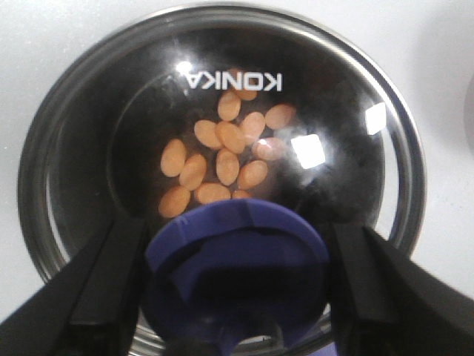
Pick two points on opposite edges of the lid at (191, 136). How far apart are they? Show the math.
Physical span ≈ 16.2 cm
Endpoints: (24, 149), (412, 121)
Span in the image = √((412 - 24)² + (149 - 121)²) = 389 px
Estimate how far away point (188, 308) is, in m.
0.10
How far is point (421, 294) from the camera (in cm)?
7.5
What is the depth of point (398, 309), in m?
0.08
